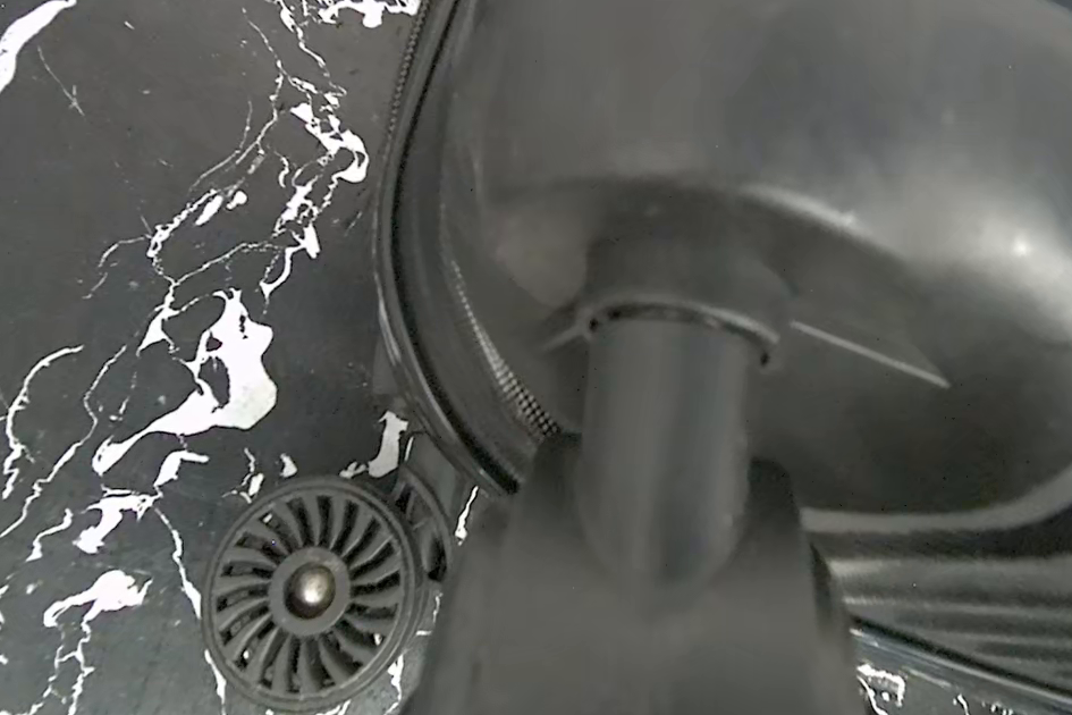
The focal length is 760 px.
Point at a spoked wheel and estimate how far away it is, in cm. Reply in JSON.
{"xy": [317, 577], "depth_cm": 22.3}
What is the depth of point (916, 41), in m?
0.07
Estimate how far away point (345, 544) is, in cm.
22.9
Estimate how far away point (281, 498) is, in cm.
22.5
